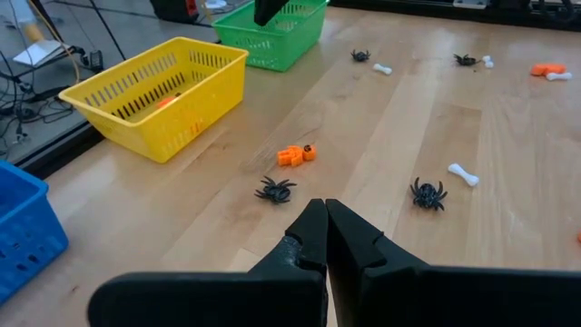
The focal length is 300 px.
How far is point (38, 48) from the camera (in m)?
2.302
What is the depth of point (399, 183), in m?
0.242
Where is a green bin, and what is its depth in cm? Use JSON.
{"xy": [277, 42], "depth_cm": 37.4}
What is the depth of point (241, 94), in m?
0.333
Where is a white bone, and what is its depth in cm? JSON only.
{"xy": [455, 168], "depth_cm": 24.6}
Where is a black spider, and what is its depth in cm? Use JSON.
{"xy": [428, 198], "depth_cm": 22.5}
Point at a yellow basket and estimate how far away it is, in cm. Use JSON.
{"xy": [192, 68], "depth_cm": 36.2}
